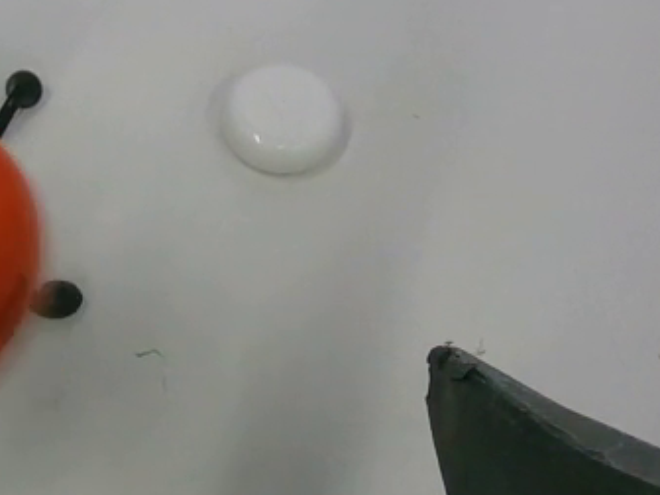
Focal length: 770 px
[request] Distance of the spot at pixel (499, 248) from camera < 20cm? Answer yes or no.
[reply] no
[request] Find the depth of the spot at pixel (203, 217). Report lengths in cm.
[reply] around 31cm
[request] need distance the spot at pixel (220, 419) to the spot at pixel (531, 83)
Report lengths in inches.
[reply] around 8in
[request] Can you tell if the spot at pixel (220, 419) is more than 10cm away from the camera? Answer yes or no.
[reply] yes
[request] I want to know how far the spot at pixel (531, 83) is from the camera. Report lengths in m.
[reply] around 0.36m
